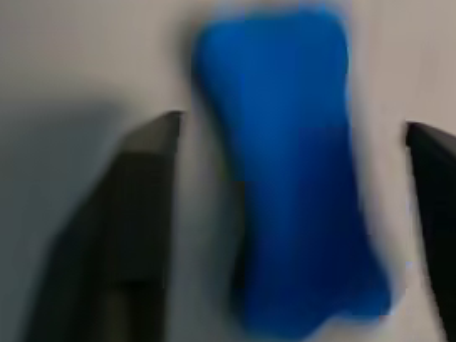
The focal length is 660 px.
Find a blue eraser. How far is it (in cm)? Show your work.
Position in the image: (289, 170)
Endpoints: (262, 9), (316, 328)
Apparent size = sqrt((316 - 262)^2 + (328 - 9)^2) = 324 px
True size: about 7.9 cm
Distance = focal length * true size / apparent size = 660 * 7.9 / 324 = 16.1 cm
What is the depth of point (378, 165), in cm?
17.2
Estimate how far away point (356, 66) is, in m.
0.172
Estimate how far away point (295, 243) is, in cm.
15.9
